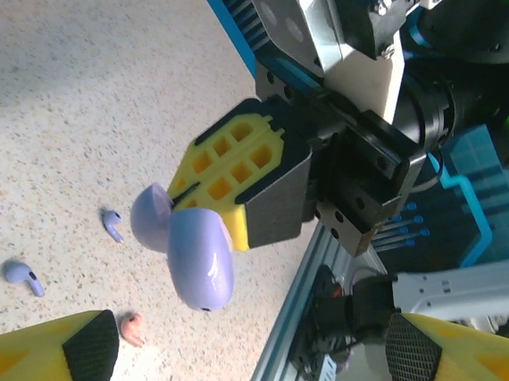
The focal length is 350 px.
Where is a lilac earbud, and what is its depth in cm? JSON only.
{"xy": [17, 271], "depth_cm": 26.4}
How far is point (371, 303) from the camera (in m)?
0.469
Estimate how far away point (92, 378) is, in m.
0.081
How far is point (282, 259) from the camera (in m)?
0.548
